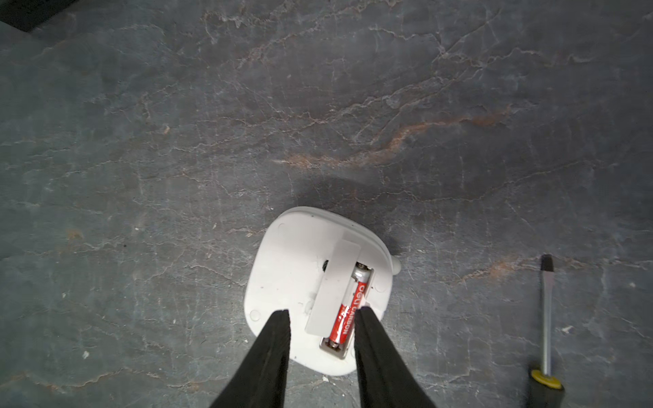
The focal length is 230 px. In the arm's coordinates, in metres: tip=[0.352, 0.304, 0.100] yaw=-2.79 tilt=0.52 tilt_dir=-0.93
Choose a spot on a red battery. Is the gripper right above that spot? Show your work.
Red battery: at (352, 299)
Going straight down, the gripper lands at: (335, 289)
Offset right in the picture ≈ 0.010 m
Offset up in the picture ≈ -0.007 m
Picture right, in the arm's axes = (cos(yaw), sin(yaw)) = (cos(-2.79), sin(-2.79)) = (-0.939, -0.344)
Picture up, in the arm's axes = (-sin(yaw), cos(yaw)) = (0.344, -0.939)
Move = offset right × picture right + offset up × picture up = 0.010 × (-0.939, -0.344) + (-0.007) × (0.344, -0.939) = (-0.012, 0.003) m
Goal = tip + move = (0.352, 0.304) + (-0.012, 0.003) = (0.340, 0.307) m
Distance to move = √((-0.012)² + 0.003²) = 0.012 m
Lined up (within 0.02 m)? 0.012 < 0.02, so yes
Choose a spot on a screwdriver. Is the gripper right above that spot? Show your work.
Screwdriver: at (545, 387)
Going straight down, the gripper lands at: (335, 289)
Offset right in the picture ≈ 0.132 m
Offset up in the picture ≈ -0.061 m
Picture right, in the arm's axes = (cos(yaw), sin(yaw)) = (cos(-2.79), sin(-2.79)) = (-0.939, -0.344)
Picture up, in the arm's axes = (-sin(yaw), cos(yaw)) = (0.344, -0.939)
Move = offset right × picture right + offset up × picture up = 0.132 × (-0.939, -0.344) + (-0.061) × (0.344, -0.939) = (-0.145, 0.012) m
Goal = tip + move = (0.352, 0.304) + (-0.145, 0.012) = (0.207, 0.316) m
Distance to move = √((-0.145)² + 0.012²) = 0.145 m
Lined up (within 0.02 m)? 0.145 ≥ 0.02, so no
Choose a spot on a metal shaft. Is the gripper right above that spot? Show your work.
Metal shaft: at (547, 274)
Going straight down, the gripper lands at: (335, 289)
Offset right in the picture ≈ 0.141 m
Offset up in the picture ≈ 0.005 m
Picture right, in the arm's axes = (cos(yaw), sin(yaw)) = (cos(-2.79), sin(-2.79)) = (-0.939, -0.344)
Picture up, in the arm's axes = (-sin(yaw), cos(yaw)) = (0.344, -0.939)
Move = offset right × picture right + offset up × picture up = 0.141 × (-0.939, -0.344) + 0.005 × (0.344, -0.939) = (-0.131, -0.053) m
Goal = tip + move = (0.352, 0.304) + (-0.131, -0.053) = (0.221, 0.251) m
Distance to move = √((-0.131)² + (-0.053)²) = 0.141 m
Lined up (within 0.02 m)? 0.141 ≥ 0.02, so no
